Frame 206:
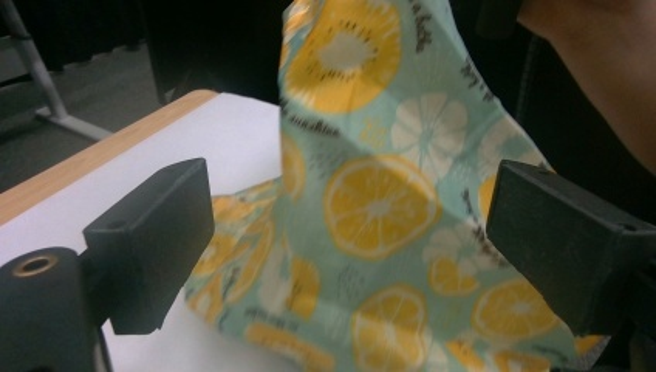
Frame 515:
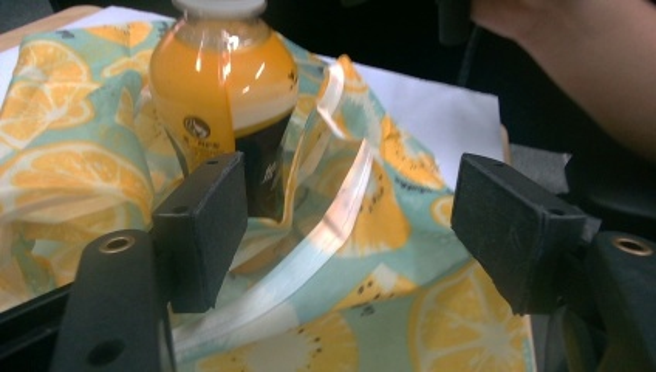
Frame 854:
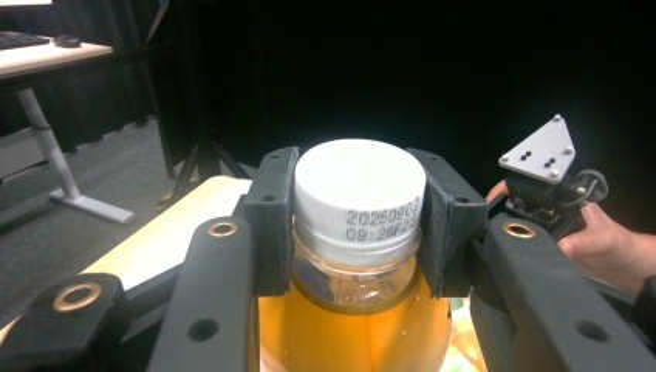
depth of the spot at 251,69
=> The range from the camera to the spot at 251,69 is 1.371 metres.
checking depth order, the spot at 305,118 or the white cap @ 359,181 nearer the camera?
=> Between the spot at 305,118 and the white cap @ 359,181, the one that comes first in depth is the white cap @ 359,181.
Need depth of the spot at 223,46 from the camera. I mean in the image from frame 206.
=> Measured from the camera, the spot at 223,46 is 1.433 metres away.
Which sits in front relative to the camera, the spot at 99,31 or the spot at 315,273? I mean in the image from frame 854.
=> When the spot at 99,31 and the spot at 315,273 are compared by distance to the camera, the closer is the spot at 315,273.
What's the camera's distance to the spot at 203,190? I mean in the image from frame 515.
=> The distance from the camera to the spot at 203,190 comes out to 0.081 metres.
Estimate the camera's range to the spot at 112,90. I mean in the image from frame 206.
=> The distance from the camera to the spot at 112,90 comes out to 1.863 metres.
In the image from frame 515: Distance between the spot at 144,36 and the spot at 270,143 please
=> distance from the spot at 144,36 to the spot at 270,143 is roughly 0.149 metres
